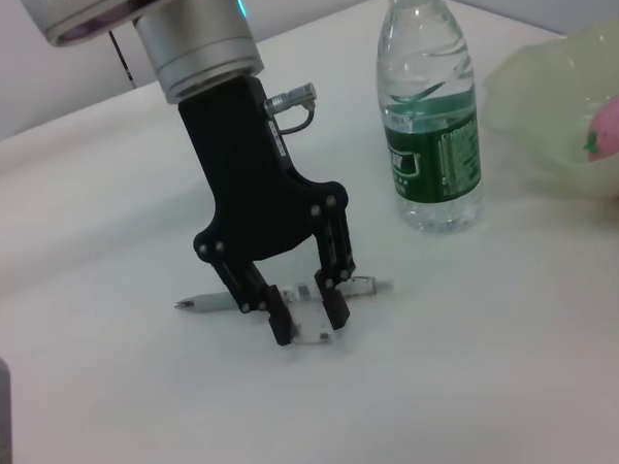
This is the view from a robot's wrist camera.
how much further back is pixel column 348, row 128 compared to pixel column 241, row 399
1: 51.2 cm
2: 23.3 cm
2: 23.3 cm
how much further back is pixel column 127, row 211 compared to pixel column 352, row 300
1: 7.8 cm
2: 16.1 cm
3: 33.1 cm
2: 16.1 cm
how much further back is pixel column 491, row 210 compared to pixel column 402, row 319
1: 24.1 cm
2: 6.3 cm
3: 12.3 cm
2: 6.3 cm
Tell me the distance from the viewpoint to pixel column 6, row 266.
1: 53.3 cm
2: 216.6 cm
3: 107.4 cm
1: 53.3 cm
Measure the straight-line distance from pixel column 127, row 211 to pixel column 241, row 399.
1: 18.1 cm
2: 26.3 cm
2: 26.3 cm
